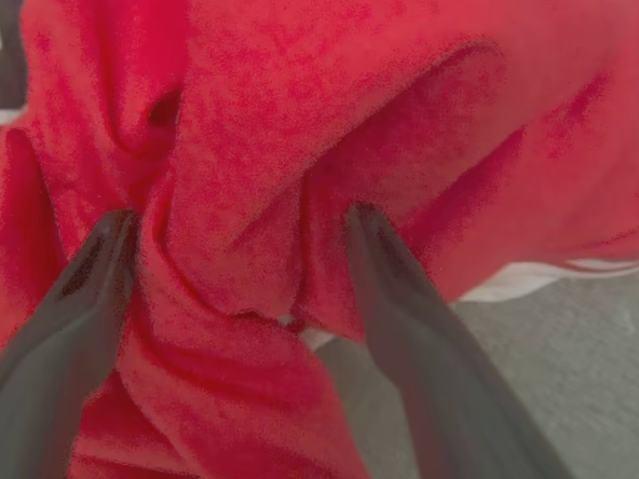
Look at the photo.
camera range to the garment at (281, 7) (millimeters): 79
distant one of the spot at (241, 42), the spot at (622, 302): spot at (622, 302)
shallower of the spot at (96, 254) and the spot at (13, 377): spot at (13, 377)
